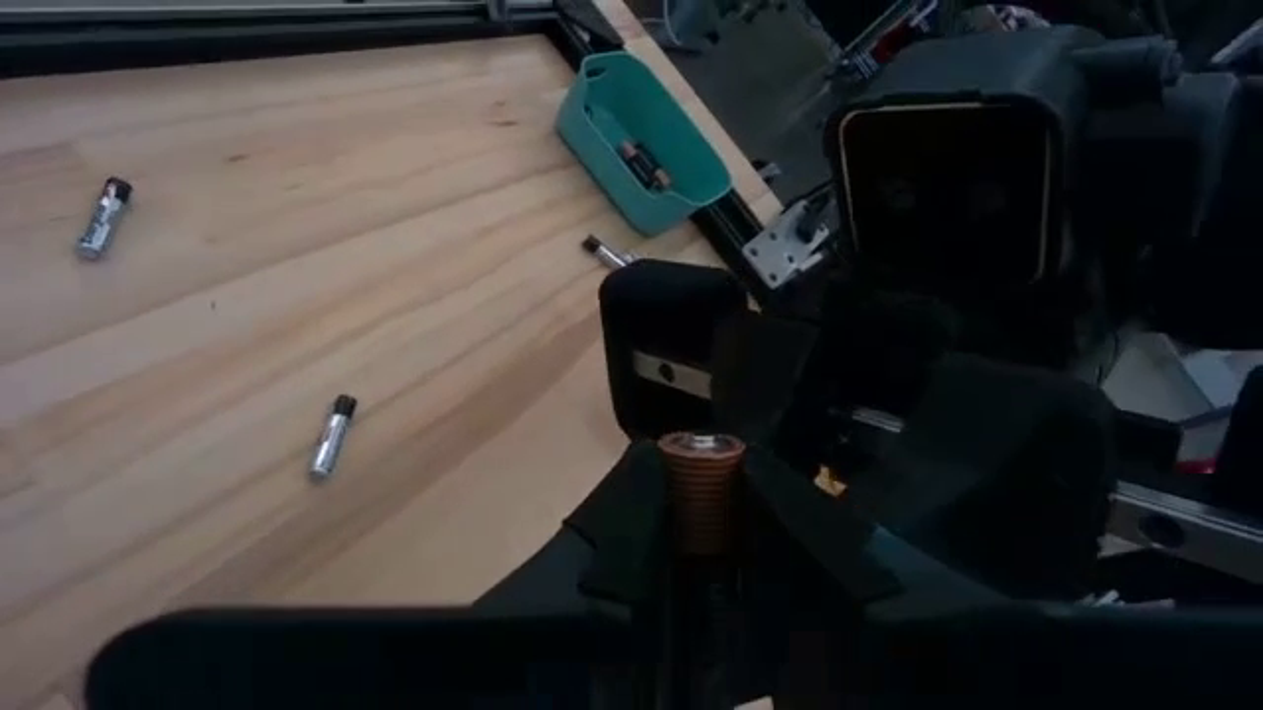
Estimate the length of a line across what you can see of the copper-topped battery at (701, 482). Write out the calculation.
True size: about 1.9 cm
Edges: (701, 434), (701, 555)
Apparent size = 555 - 434 = 121 px
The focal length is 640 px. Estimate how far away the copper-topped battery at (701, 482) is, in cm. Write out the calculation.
Depth = focal length * true size / apparent size = 640 * 1.9 / 121 = 10.0 cm
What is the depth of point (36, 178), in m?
0.287
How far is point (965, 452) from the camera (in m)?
0.115
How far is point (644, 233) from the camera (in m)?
0.557
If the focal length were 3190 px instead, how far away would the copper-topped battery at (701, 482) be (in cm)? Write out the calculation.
Depth = focal length * true size / apparent size = 3190 * 1.9 / 121 = 50.1 cm
